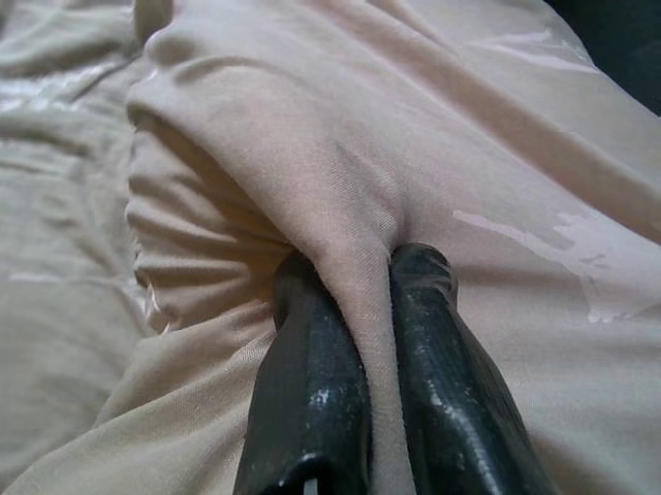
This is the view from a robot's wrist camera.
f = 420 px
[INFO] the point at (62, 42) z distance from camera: 334mm.
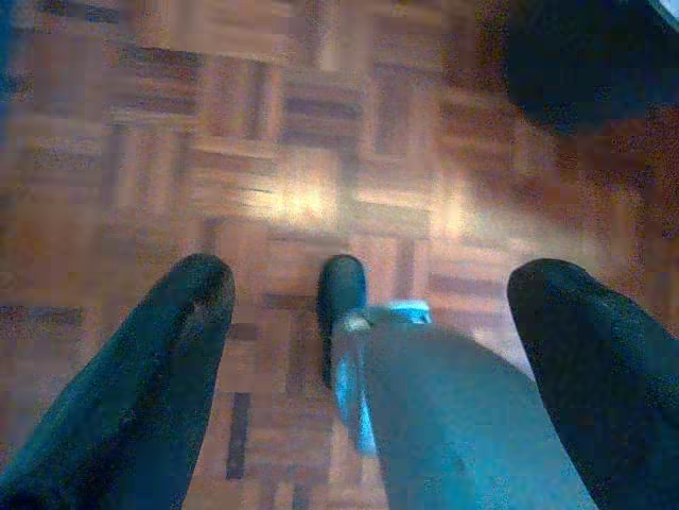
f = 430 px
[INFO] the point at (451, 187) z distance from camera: 665mm.
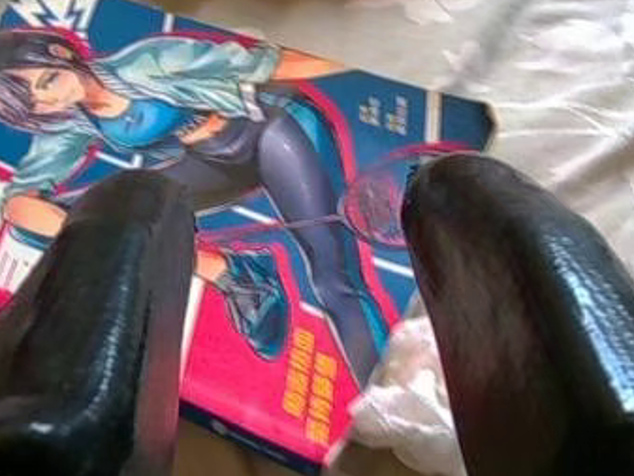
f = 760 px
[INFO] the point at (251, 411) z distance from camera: 218mm.
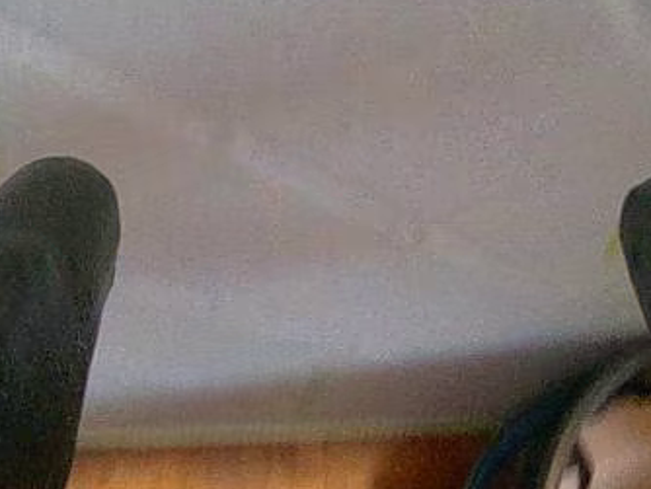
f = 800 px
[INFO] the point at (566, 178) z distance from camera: 256mm.
